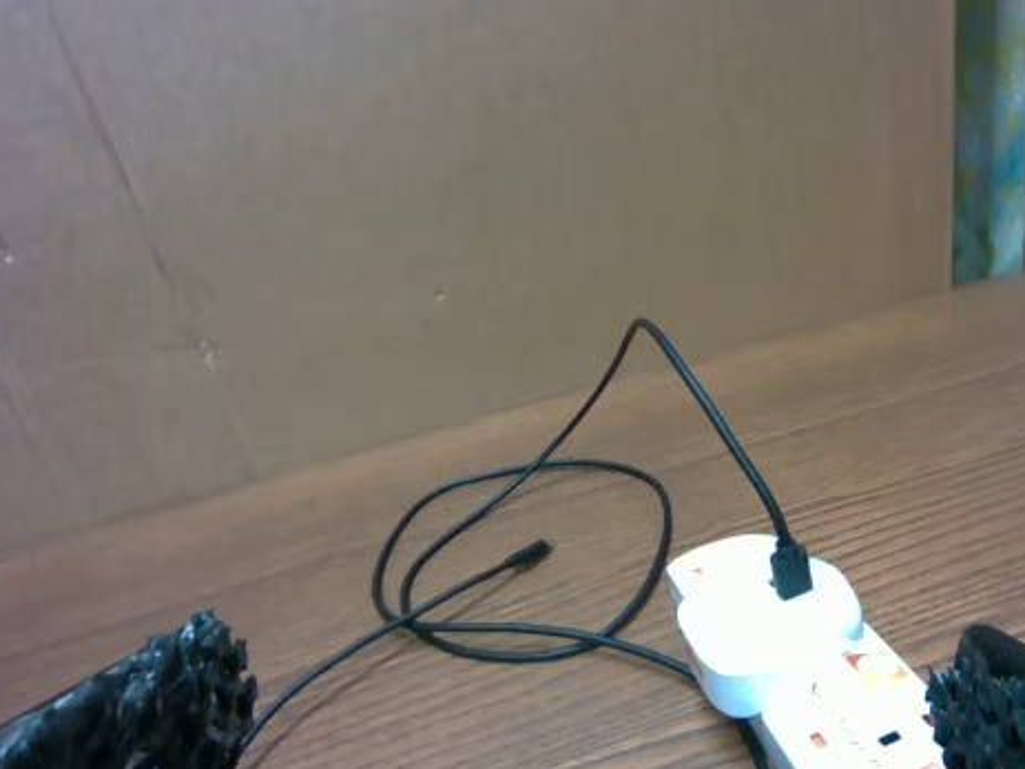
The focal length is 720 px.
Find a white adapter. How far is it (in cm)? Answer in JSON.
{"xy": [800, 672], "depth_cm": 26.9}
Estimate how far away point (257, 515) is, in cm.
55.4
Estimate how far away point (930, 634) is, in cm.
31.9
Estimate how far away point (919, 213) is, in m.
0.646
